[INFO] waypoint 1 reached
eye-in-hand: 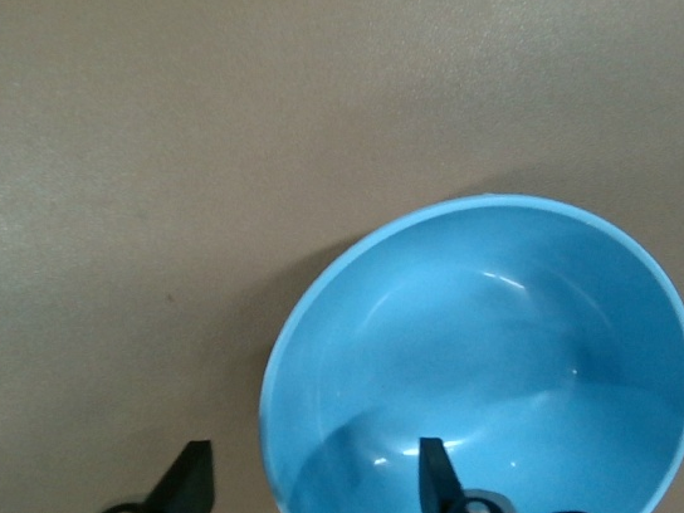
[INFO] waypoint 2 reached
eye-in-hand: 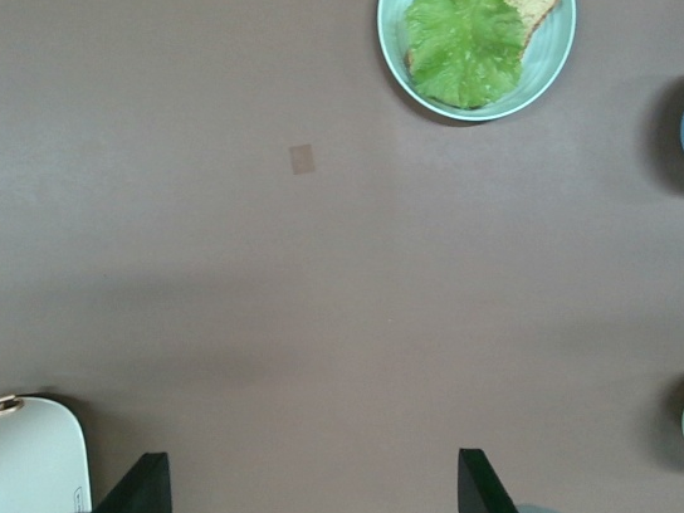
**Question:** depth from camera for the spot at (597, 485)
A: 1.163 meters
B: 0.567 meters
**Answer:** B

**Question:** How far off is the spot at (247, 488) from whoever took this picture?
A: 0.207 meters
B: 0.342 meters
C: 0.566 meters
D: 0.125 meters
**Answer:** C

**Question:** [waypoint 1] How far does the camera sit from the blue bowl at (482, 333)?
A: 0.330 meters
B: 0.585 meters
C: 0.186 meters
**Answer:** C

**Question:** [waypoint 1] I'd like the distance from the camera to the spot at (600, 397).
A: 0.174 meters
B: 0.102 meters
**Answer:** A

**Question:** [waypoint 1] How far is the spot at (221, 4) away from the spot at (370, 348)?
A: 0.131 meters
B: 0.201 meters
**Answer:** A

